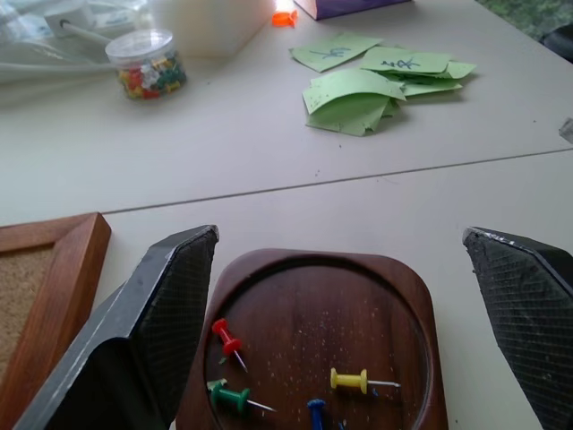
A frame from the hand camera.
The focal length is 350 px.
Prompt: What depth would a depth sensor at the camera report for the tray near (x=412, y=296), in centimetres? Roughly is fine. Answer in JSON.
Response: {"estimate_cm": 16}

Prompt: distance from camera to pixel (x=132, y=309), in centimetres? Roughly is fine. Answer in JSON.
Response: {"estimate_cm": 6}

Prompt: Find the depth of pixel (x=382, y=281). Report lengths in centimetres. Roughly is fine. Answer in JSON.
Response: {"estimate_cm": 17}

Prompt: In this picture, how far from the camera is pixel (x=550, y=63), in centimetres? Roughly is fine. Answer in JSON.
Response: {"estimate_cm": 33}

